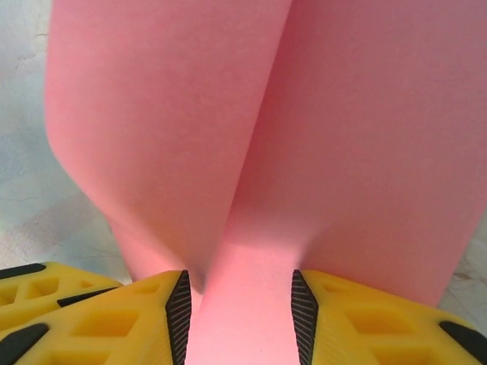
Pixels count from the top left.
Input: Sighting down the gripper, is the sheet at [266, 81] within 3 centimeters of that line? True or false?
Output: false
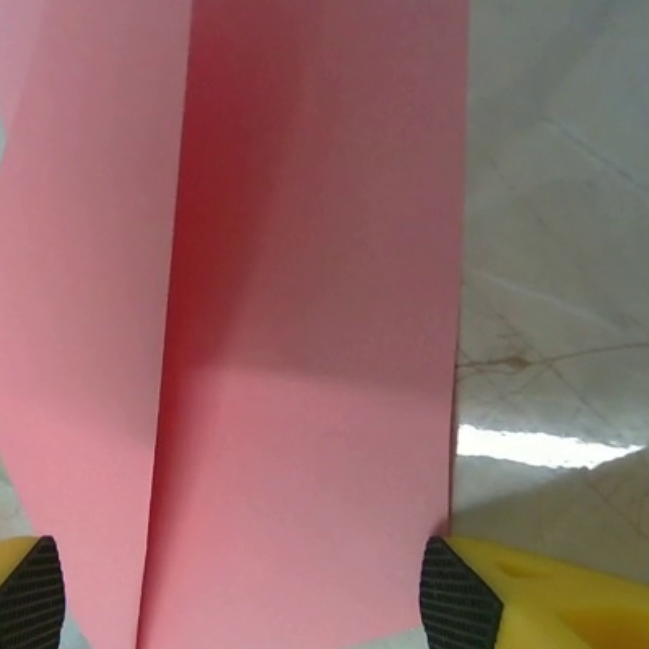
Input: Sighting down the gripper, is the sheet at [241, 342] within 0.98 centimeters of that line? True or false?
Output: false
